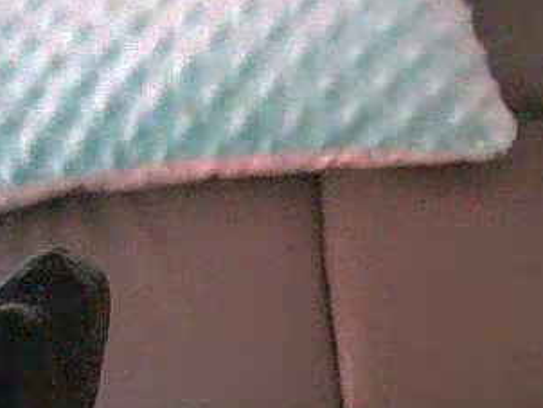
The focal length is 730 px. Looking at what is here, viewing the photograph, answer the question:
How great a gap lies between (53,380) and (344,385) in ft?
0.89

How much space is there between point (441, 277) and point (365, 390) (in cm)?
6.4

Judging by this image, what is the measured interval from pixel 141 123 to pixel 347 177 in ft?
0.35

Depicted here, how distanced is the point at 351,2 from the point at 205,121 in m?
0.09

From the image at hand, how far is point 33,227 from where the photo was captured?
0.38m

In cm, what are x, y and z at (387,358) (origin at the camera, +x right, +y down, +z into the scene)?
(5.4, 7.2, 33.2)

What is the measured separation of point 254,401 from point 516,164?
177mm

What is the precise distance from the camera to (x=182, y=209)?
37.3 cm

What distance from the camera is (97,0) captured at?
348 mm

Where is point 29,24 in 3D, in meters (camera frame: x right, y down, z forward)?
(-0.115, -0.085, 0.351)

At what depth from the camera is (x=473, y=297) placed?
1.091ft

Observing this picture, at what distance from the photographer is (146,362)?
0.34 metres

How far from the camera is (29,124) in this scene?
0.35 m

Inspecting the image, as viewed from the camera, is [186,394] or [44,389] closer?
[44,389]

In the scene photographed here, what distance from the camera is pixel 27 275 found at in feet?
0.29

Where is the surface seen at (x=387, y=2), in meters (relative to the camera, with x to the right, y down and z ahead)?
(0.052, -0.090, 0.332)

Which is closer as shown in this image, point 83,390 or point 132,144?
point 83,390

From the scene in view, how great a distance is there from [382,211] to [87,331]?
27.9cm

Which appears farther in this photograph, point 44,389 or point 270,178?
point 270,178

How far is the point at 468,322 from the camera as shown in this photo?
329 mm

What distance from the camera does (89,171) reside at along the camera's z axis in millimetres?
357
